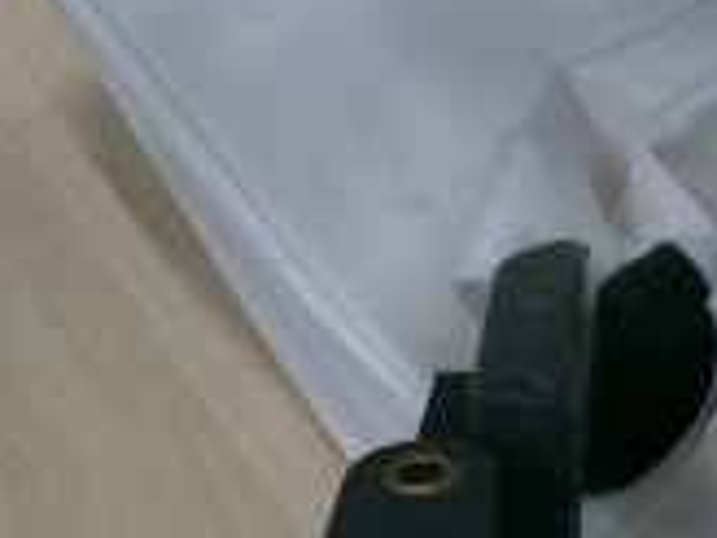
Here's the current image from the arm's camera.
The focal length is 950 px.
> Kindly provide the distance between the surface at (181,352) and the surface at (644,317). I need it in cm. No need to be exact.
Roughly 9 cm in a straight line.
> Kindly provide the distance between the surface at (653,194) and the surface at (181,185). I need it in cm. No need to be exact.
Roughly 9 cm in a straight line.
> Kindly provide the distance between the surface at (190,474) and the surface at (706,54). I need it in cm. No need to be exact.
Roughly 10 cm in a straight line.
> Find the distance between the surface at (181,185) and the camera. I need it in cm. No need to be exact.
It's roughly 17 cm from the lens.
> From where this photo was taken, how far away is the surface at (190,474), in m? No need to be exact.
0.15 m.
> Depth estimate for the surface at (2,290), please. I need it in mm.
Looks like 184 mm.
